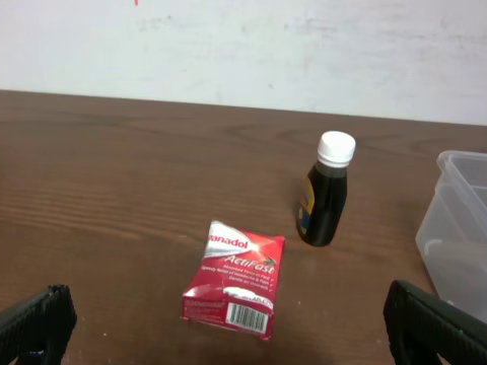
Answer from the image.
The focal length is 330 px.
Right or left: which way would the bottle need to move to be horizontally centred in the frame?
left
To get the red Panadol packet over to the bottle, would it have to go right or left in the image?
right
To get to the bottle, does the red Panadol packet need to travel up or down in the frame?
up
